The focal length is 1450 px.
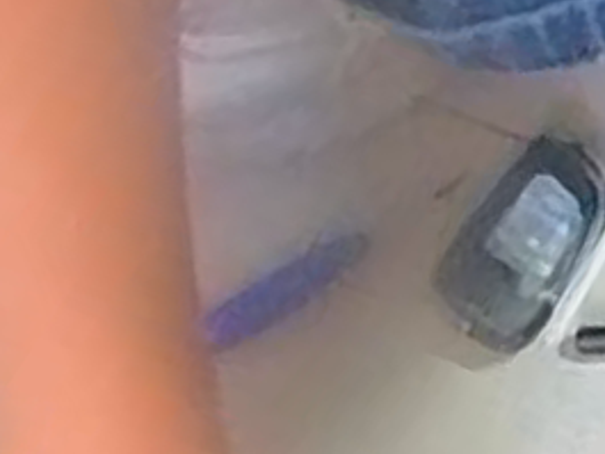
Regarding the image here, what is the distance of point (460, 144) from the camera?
44.0cm

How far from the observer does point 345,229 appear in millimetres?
432

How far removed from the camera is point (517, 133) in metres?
0.44

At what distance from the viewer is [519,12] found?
35.5 cm

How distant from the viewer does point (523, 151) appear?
43.7 centimetres

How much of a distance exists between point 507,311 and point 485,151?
0.05m

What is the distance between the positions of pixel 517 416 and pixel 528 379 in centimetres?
1.1

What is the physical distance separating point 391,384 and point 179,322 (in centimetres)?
14.7

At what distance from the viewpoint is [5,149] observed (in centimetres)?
26.1

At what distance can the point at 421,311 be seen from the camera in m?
0.43

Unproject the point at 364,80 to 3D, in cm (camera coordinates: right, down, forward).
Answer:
(1.8, -4.3, 43.3)

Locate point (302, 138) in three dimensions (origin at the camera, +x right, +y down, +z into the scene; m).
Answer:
(0.000, -0.026, 0.437)

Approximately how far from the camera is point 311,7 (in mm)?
415

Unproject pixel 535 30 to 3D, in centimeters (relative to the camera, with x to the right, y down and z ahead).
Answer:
(5.7, -4.9, 35.7)

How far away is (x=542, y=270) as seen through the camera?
0.42m
